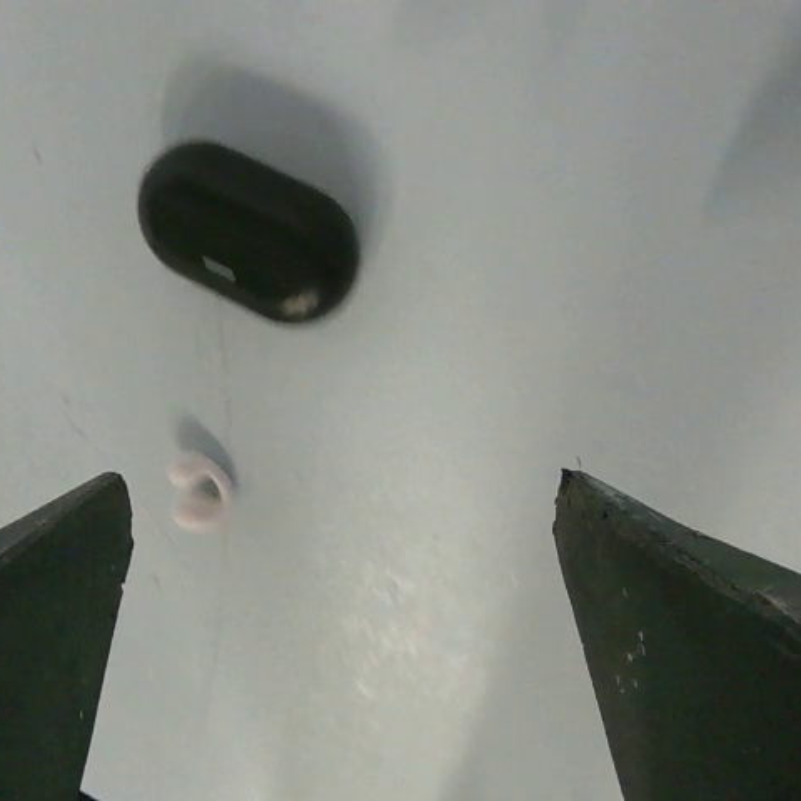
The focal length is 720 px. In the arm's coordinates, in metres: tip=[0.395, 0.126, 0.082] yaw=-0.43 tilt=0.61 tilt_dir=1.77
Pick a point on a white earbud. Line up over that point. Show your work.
White earbud: at (199, 476)
Spot straight below the gripper: (435, 376)
Offset right in the image ≈ -0.082 m
Offset up in the image ≈ -0.049 m
Image right, in the arm's axes = (cos(yaw), sin(yaw)) = (cos(-0.43), sin(-0.43)) = (0.909, -0.417)
Image up, in the arm's axes = (-sin(yaw), cos(yaw)) = (0.417, 0.909)
Move = offset right × image right + offset up × image up = -0.082 × (0.909, -0.417) + (-0.049) × (0.417, 0.909) = (-0.095, -0.010) m
Goal = tip + move = (0.395, 0.126) + (-0.095, -0.010) = (0.300, 0.116) m
Length of the move = √((-0.095)² + (-0.010)²) = 0.096 m
Already lined up (within 0.02 m)? 0.096 ≥ 0.02, so no
